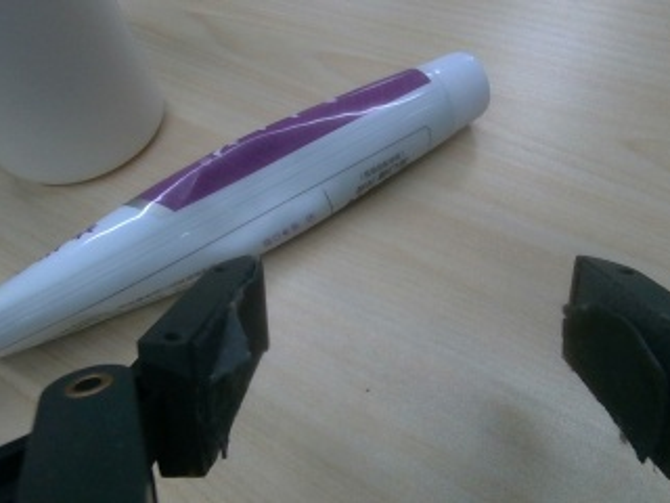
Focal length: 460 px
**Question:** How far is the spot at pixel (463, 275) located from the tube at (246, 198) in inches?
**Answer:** 2.9 in

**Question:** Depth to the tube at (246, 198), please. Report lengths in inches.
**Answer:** 5.8 in

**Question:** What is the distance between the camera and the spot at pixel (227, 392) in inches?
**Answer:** 3.0 in

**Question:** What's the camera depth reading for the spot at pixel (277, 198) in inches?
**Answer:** 5.9 in

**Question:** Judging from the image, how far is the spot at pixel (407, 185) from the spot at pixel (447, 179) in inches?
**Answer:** 0.6 in

